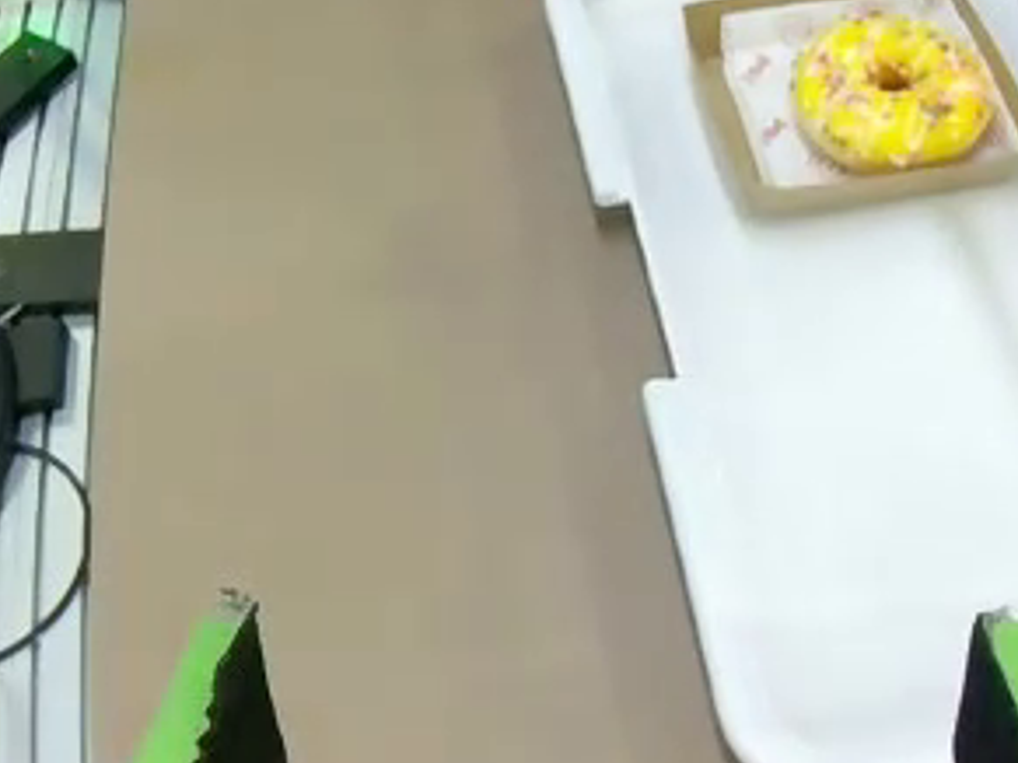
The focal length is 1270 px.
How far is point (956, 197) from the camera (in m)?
0.567
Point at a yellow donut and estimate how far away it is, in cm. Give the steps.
Pixel: (890, 99)
Opposite edges: (795, 92), (991, 92)
Span in pixels = 991 − 795 = 196 px
True span ≈ 9.3 cm
Depth = focal length × true span / span in pixels = 1270 × 9.3 / 196 = 60.3 cm
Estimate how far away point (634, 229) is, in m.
0.582
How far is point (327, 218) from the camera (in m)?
0.607
